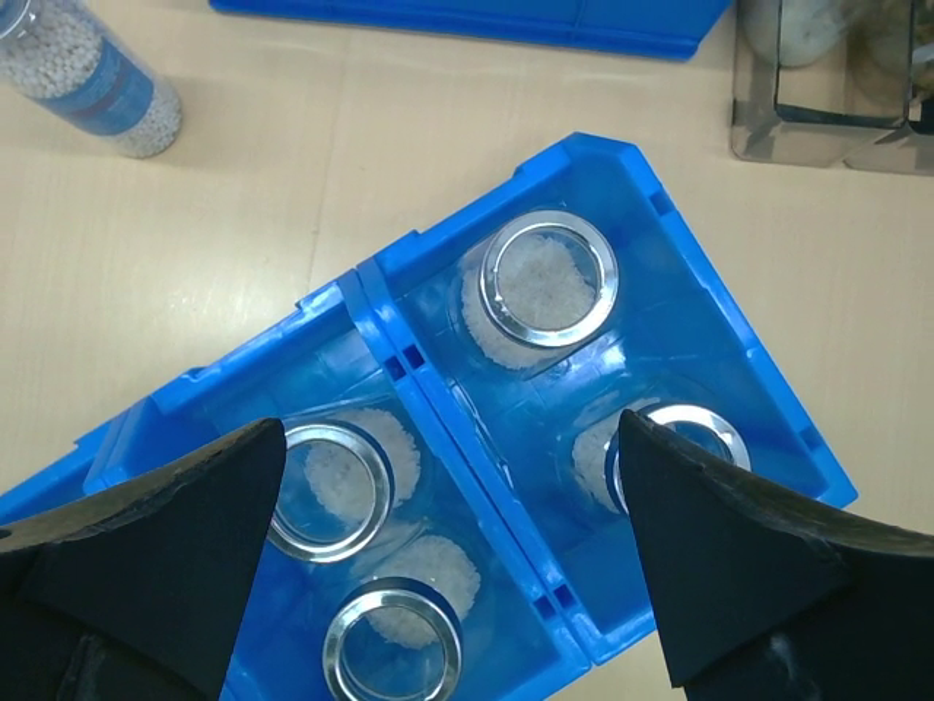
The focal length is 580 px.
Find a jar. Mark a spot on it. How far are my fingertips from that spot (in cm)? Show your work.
Where the fingertips would meet: pixel (449, 429), depth ≈ 14.9 cm
Jar: pixel (63, 59), depth ≈ 28.4 cm
Ahead = object depth − fingertip depth = 28.4 − 14.9 = 13.5 cm
Right of the fingertips ≈ -19.7 cm
Down from the fingertips ≈ -16.6 cm
Distance = √(ahead² + right² + down²) = √(13.5² + (-19.7)² + (-16.6)²) = 29.1 cm
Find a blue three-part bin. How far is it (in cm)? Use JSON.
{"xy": [507, 415], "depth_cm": 38.5}
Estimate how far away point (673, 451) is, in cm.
10.9
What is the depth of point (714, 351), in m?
0.303
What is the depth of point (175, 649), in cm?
9.9
